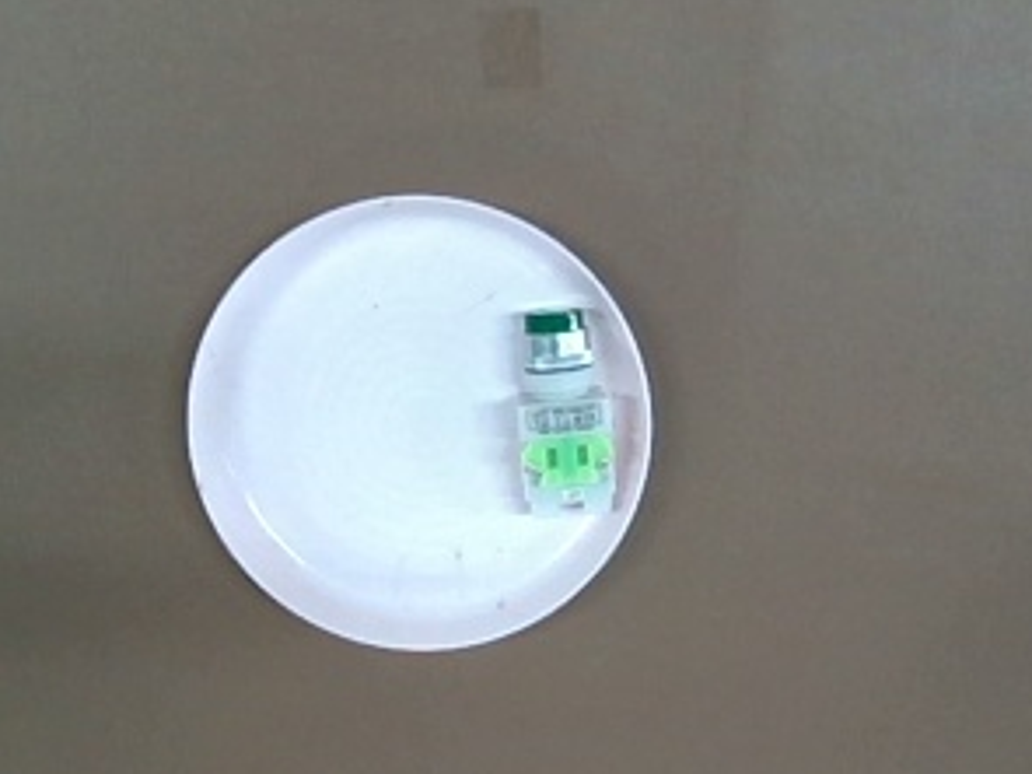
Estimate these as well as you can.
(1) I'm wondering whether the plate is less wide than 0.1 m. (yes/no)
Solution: No
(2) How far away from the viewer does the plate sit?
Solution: Approximately 0.555 m.
